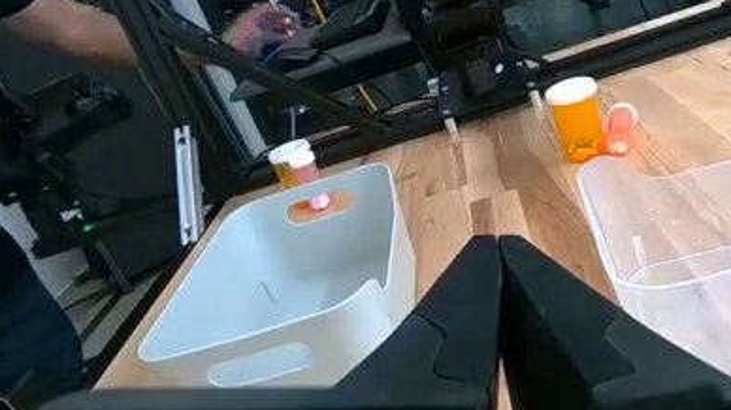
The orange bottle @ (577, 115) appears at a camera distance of 513 mm.
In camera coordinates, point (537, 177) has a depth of 538 mm.
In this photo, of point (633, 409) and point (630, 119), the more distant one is point (630, 119).
